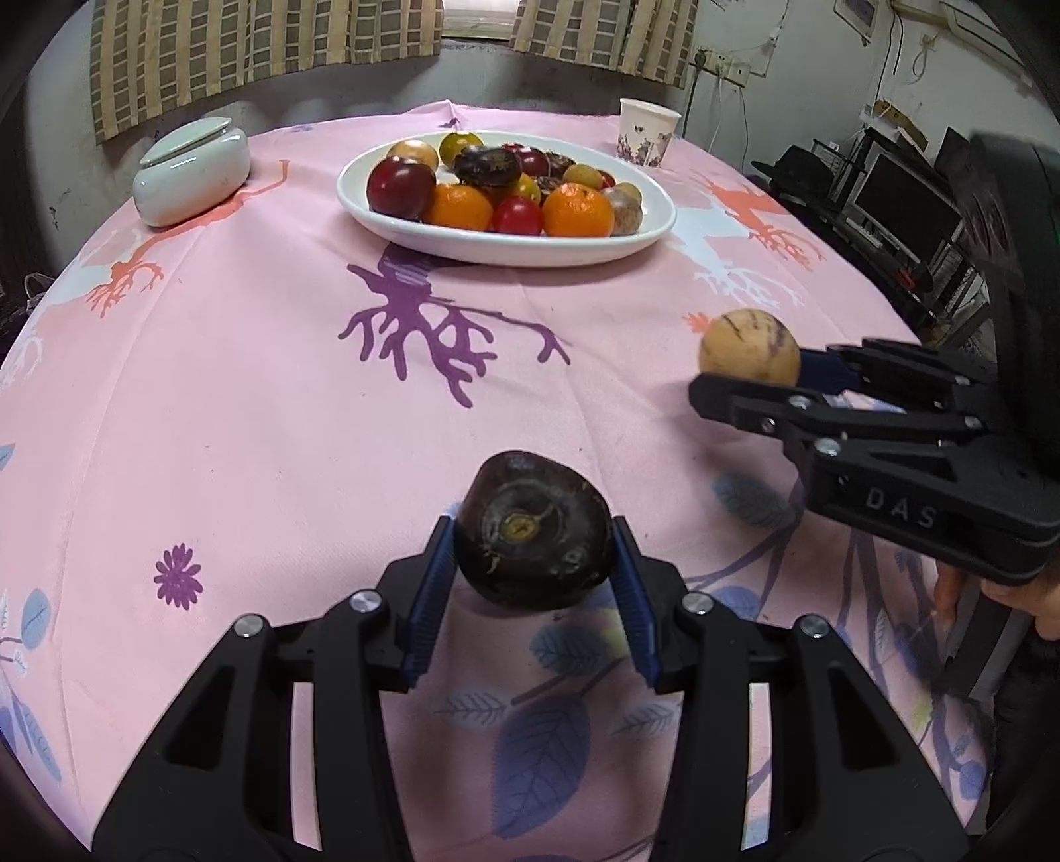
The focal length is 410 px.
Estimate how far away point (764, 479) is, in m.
0.167
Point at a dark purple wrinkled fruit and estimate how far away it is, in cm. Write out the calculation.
Location: (535, 543)
Opposite edges: (463, 501), (608, 574)
Apparent span = √((608 − 463)² + (574 − 501)²) = 162 px
True span ≈ 4.5 cm
Distance = focal length × true span ÷ apparent span = 410 × 4.5 ÷ 162 = 11.4 cm
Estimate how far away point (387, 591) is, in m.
0.083
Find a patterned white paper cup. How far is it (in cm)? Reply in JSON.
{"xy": [646, 126], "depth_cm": 34.8}
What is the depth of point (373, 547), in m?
0.127
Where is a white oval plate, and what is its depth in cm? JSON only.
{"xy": [498, 249], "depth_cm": 19.5}
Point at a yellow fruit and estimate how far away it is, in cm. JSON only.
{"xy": [745, 342], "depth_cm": 13.5}
